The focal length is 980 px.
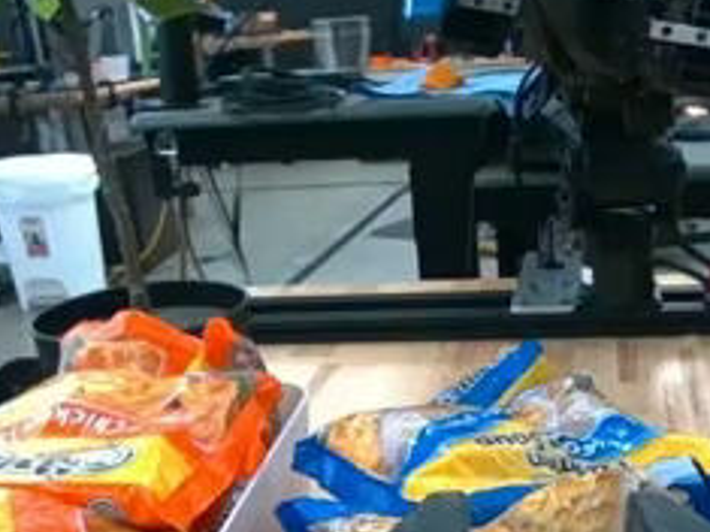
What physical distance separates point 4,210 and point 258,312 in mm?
4378

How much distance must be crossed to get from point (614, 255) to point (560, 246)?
0.10 meters

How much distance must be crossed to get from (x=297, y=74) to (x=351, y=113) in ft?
0.73

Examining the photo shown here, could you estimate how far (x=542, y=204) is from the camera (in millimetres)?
1160

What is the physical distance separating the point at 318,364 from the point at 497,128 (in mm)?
538

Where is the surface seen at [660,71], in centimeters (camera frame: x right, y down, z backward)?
(17.3, -11.0, -55.1)

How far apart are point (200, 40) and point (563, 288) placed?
78.7 cm

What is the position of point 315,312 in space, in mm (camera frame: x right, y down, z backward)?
(-31, 41, -847)

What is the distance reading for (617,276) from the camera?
74.3 centimetres

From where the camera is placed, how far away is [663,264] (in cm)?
80.6

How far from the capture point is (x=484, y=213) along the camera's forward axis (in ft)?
3.98

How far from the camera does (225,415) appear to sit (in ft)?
1.28

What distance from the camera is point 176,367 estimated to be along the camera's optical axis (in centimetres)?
42.9

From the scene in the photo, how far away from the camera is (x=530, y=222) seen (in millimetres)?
1175

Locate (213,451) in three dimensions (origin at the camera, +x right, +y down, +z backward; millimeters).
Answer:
(-52, 70, -369)

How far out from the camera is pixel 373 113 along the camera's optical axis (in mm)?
1219

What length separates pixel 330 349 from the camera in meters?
0.80
